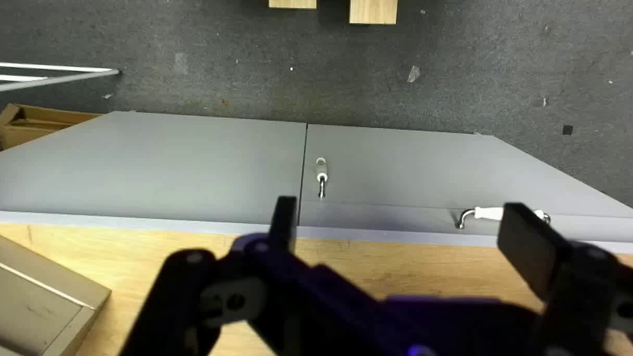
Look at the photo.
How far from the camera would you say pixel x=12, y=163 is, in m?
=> Around 0.627 metres.
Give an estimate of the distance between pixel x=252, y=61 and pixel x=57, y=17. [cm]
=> About 56.8 centimetres.
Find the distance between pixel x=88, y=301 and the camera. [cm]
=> Approximately 41.4 centimetres.
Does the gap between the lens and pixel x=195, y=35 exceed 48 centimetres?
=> yes
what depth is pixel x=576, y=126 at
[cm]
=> Pixel x=576, y=126 sits about 117.9 centimetres away.
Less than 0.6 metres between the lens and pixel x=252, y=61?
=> no
